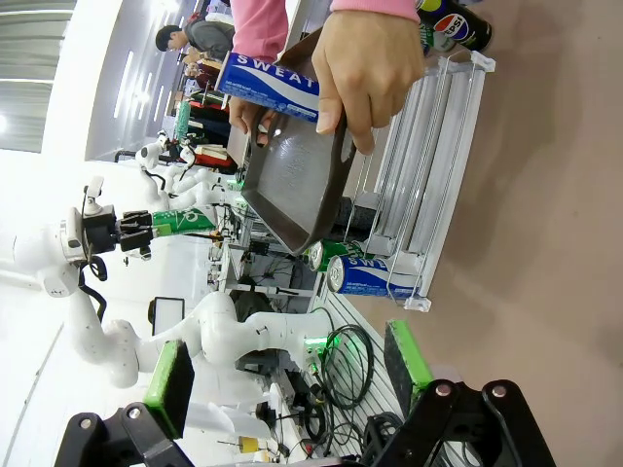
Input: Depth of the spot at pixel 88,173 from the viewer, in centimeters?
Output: around 350.0 cm
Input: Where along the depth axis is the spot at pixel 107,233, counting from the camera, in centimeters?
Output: around 59.9 cm
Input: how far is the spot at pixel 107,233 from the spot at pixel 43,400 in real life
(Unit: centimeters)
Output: around 278.2 cm
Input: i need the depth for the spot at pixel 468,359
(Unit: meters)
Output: around 0.407 m
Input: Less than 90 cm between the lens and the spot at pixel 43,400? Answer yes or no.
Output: no
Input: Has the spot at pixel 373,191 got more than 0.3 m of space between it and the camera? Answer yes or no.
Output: yes
